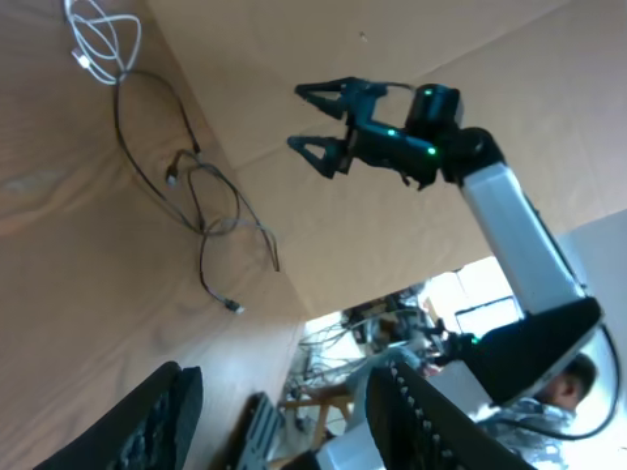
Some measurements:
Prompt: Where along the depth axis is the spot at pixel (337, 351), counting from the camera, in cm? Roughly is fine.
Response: Approx. 339 cm.

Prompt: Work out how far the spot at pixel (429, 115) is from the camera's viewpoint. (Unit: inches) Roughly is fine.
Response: Approx. 23 in.

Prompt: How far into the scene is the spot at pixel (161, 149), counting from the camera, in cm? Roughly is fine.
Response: Approx. 70 cm.

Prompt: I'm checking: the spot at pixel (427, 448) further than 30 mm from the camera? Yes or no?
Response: Yes.

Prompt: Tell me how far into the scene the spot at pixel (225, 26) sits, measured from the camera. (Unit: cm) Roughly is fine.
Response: Approx. 84 cm.

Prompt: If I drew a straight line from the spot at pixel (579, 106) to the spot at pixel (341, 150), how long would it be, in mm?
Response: Approx. 526 mm.

